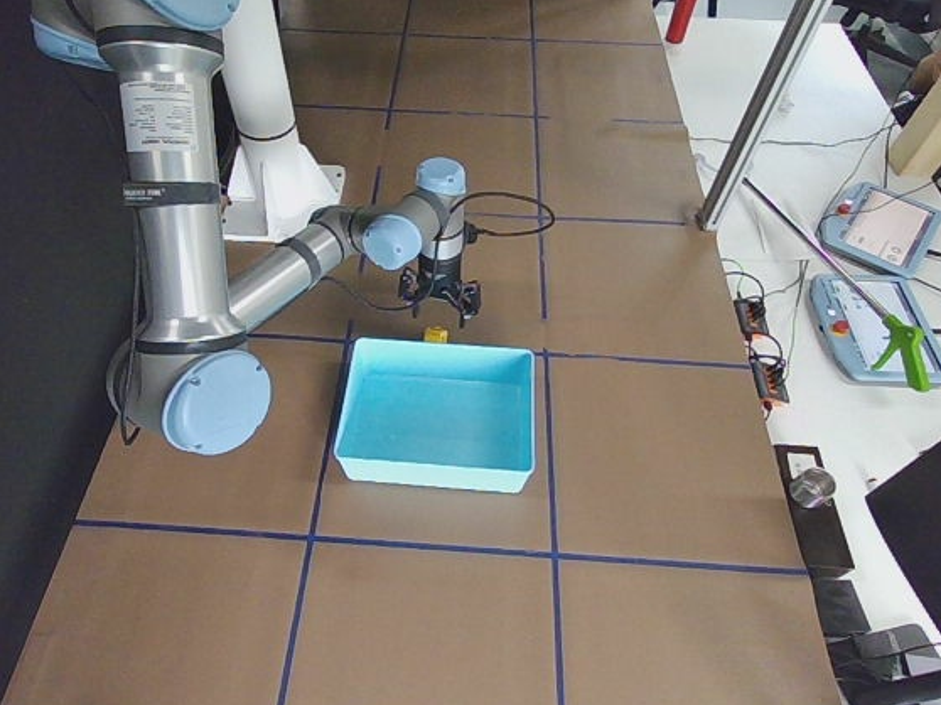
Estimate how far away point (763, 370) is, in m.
1.287
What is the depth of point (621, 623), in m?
0.950
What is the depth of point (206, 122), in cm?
61.8
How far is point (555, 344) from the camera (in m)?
1.253
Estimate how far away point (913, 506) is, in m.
0.916
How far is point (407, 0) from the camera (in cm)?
207.1
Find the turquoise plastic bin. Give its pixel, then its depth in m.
(446, 415), 1.149 m
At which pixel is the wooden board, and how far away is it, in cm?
(926, 140), 164.4 cm
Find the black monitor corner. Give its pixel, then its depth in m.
(921, 513), 0.902 m
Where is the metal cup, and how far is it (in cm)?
(811, 488), 108.5 cm
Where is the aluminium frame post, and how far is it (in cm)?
(811, 4), 102.8 cm
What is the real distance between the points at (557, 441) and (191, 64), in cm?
82.1
